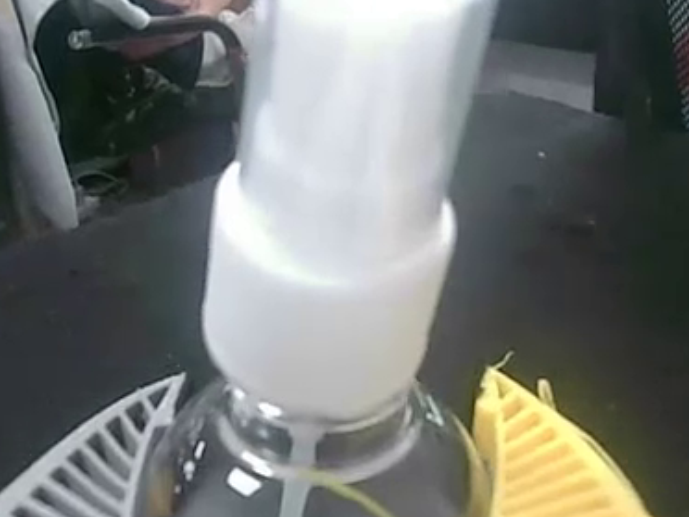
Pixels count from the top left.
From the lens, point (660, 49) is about 44.8 centimetres away.
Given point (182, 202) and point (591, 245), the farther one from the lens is point (182, 202).
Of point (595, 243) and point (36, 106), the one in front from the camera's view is point (595, 243).
